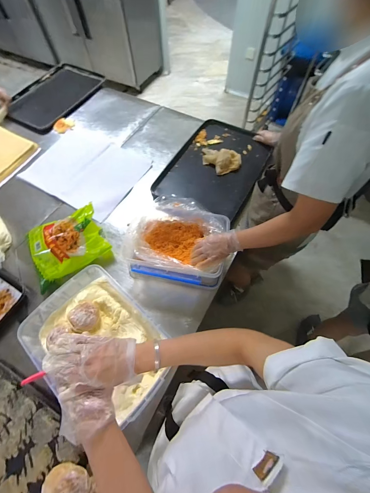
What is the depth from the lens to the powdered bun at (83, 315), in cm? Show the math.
Edge pixels: (67, 317), (100, 317)
Actual size parallel to the image plane ≈ 10.1 cm
Size in the image = 100 - 67 = 33 px
Focal length ≈ 220 px
Depth = focal length × actual size / size in the image = 220 × 10.1 / 33 = 67.3 cm
